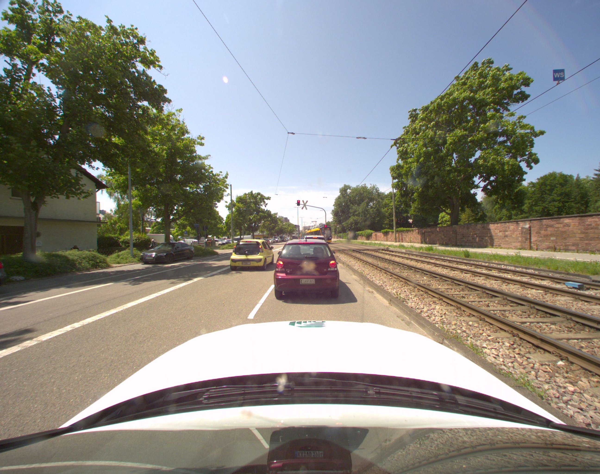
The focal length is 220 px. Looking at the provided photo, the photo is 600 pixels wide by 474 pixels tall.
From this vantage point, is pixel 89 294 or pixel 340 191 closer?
pixel 89 294

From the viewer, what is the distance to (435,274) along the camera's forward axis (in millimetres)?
8456

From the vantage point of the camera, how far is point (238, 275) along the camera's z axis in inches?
355

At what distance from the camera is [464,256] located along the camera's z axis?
41.7ft

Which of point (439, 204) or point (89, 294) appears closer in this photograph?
point (89, 294)

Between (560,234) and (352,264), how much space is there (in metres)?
12.4

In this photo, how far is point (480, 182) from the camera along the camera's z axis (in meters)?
22.3

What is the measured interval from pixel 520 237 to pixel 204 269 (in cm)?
2034

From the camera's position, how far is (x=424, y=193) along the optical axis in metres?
23.8

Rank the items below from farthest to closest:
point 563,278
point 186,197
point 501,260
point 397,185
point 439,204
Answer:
point 397,185, point 439,204, point 186,197, point 501,260, point 563,278

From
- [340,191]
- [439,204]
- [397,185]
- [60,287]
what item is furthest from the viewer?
[340,191]

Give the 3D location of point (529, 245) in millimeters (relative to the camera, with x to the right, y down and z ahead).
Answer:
(14765, 628, 14714)

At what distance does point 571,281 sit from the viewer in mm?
6633

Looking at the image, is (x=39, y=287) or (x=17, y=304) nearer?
(x=17, y=304)

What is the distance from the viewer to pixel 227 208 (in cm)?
4132

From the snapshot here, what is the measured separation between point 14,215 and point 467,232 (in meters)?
35.0

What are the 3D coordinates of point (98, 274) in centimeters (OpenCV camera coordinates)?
(-1018, 190, 1113)

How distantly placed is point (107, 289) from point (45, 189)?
8233 mm

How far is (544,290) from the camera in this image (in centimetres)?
592

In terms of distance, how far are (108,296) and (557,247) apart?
70.0ft

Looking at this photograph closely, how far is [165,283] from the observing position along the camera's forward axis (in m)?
7.71

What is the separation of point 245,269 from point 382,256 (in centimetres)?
1014

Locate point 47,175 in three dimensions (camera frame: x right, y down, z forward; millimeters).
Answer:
(-11557, -2657, 10109)
